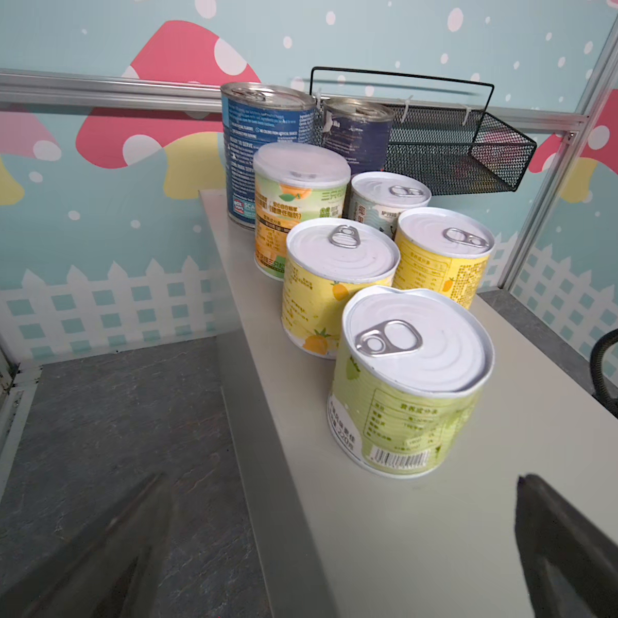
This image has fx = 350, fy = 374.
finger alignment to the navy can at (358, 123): Right by 19 mm, then up by 79 mm
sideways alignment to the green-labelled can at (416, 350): Right by 36 mm
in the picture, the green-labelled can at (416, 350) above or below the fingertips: Above
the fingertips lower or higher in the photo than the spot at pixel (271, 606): Higher
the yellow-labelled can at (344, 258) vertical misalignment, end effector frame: Up by 10 mm
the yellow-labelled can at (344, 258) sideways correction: Right by 4 mm
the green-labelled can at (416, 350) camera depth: 161 mm
